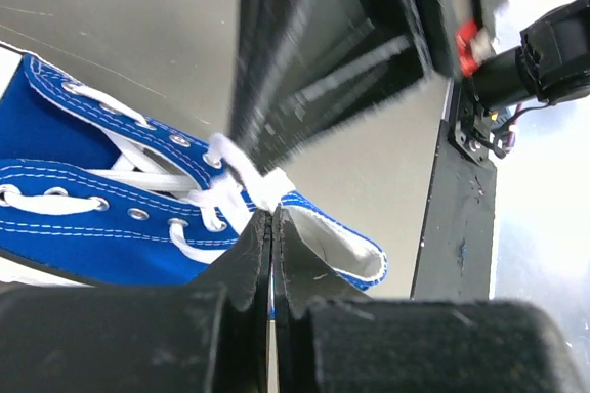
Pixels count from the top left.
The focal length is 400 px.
<question>For alignment with the shoe, what lateral step should the arm take?</question>
<answer>Left 8.3 cm</answer>
<question>How far does the hand need to go straight ahead to be even with the shoe?</question>
<answer>1.7 cm</answer>
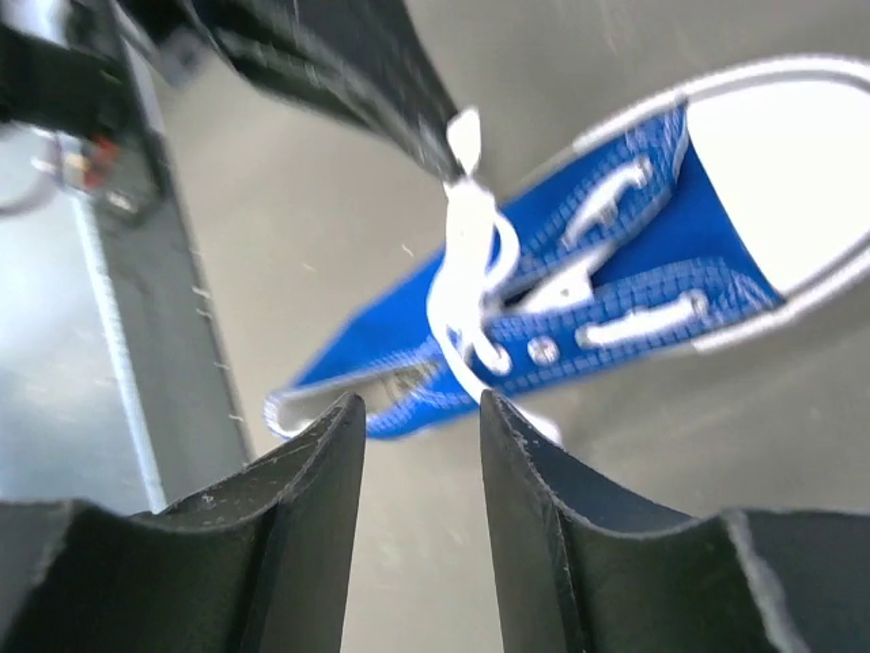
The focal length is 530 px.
<question>For alignment with the blue sneaker, what lateral step should the arm take?</question>
<answer>Right 8.4 cm</answer>
<question>How far does the hand need to go straight ahead to be even with the blue sneaker?</question>
<answer>5.7 cm</answer>
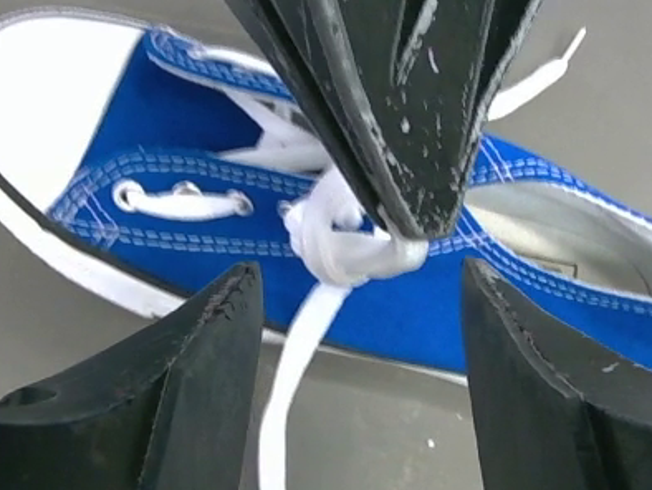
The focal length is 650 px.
<question>For alignment with the shoe @ (149, 158), what lateral step should the arm take?</question>
<answer>Left 6.5 cm</answer>
<question>How far does the hand need to go straight ahead to be even with the shoe @ (149, 158)?</question>
<answer>5.4 cm</answer>
